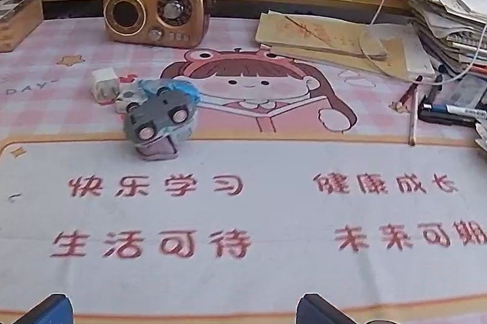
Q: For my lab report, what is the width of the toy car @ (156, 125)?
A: approx. 6 centimeters
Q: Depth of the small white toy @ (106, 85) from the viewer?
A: approx. 45 centimeters
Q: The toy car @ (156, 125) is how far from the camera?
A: approx. 36 centimeters
